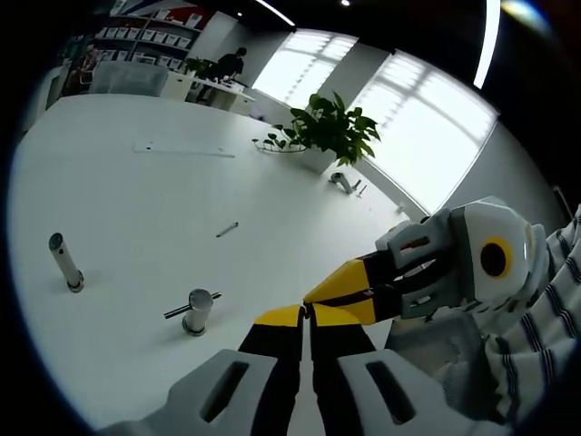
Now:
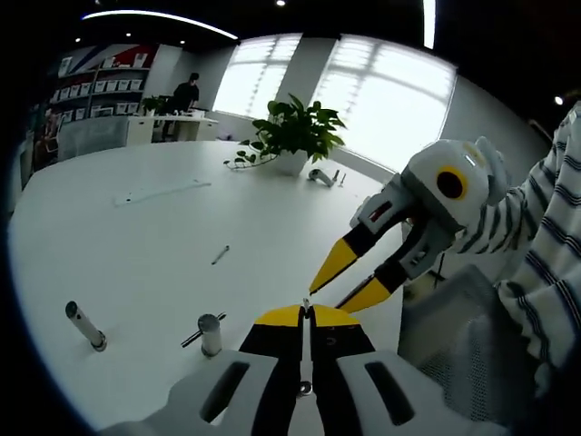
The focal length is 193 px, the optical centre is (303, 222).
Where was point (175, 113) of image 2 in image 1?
[215, 80]
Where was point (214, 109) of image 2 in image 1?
[254, 87]
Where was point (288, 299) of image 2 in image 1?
[284, 293]
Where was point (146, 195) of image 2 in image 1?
[167, 150]
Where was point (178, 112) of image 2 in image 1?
[218, 80]
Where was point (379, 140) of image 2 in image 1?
[405, 162]
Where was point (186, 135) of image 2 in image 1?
[220, 104]
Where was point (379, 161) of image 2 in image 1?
[400, 182]
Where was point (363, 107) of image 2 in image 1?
[400, 126]
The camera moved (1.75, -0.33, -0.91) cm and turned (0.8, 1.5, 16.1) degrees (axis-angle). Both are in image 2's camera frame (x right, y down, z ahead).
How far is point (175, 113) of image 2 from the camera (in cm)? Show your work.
Same point in image 1: (215, 80)
Lens distortion: too large to triangulate
Estimated depth ~ 240.5 cm
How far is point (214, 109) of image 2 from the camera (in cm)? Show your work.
Same point in image 1: (254, 87)
Lens distortion: too large to triangulate
Estimated depth ~ 315.8 cm
